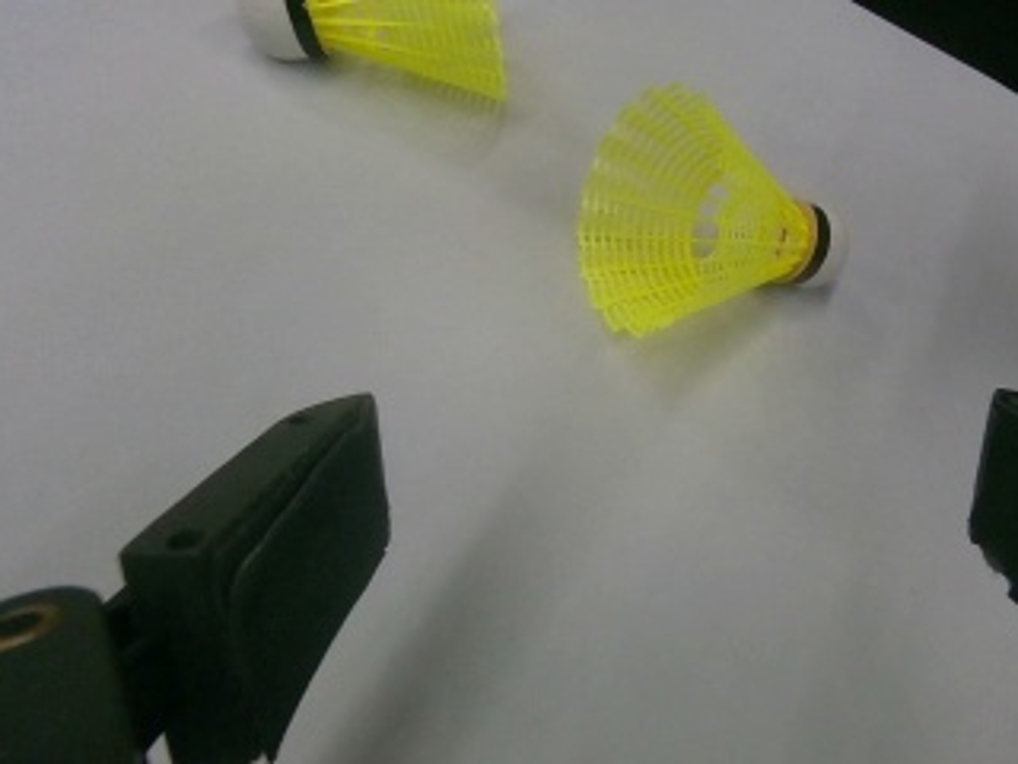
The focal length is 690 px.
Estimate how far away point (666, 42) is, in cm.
29.1
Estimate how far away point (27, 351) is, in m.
0.153
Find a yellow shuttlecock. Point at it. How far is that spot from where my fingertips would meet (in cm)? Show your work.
Where the fingertips would meet: pixel (671, 427), depth ≈ 11.4 cm
Yellow shuttlecock: pixel (698, 230), depth ≈ 21.1 cm
Ahead = object depth − fingertip depth = 21.1 − 11.4 = 9.7 cm
Right of the fingertips ≈ 1.7 cm
Down from the fingertips ≈ -5.4 cm
Straight-line distance = √(ahead² + right² + down²) = √(9.7² + 1.7² + (-5.4)²) = 11.2 cm
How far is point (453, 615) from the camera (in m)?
0.146
